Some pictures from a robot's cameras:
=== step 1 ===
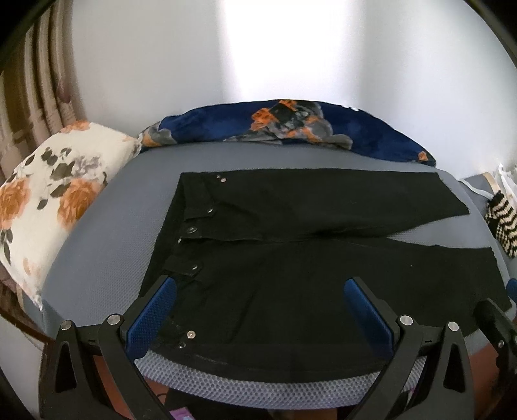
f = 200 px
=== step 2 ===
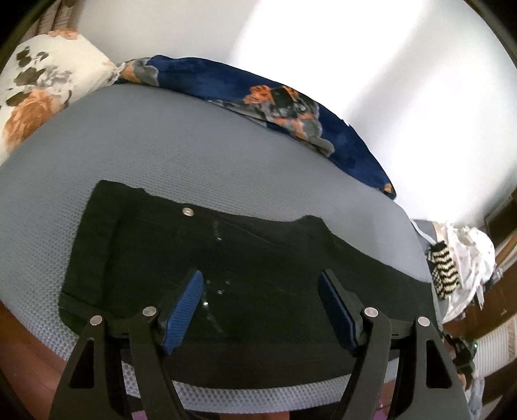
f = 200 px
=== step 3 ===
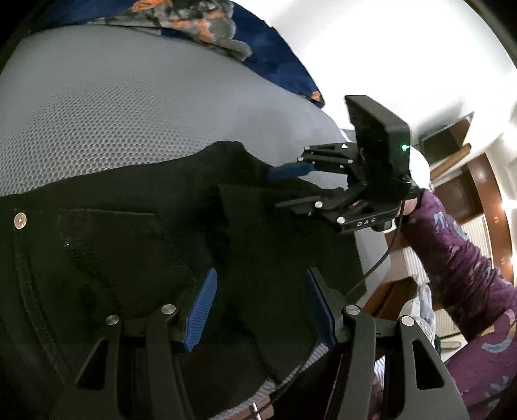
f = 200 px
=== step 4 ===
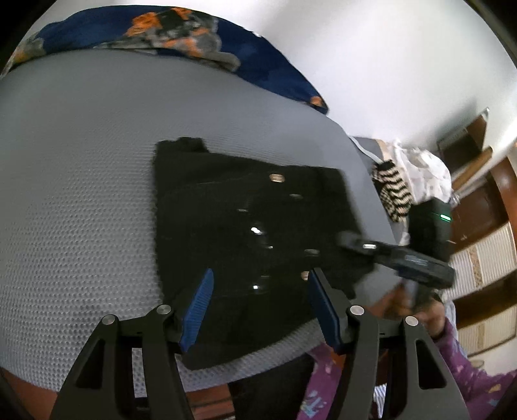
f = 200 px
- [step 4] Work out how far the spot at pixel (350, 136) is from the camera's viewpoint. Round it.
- 82 cm
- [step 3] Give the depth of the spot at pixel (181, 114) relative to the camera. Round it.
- 21 cm
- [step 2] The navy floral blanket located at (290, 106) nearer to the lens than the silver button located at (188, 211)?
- nope
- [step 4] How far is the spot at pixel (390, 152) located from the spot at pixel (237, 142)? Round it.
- 96 cm
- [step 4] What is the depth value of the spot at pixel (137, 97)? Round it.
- 23 cm
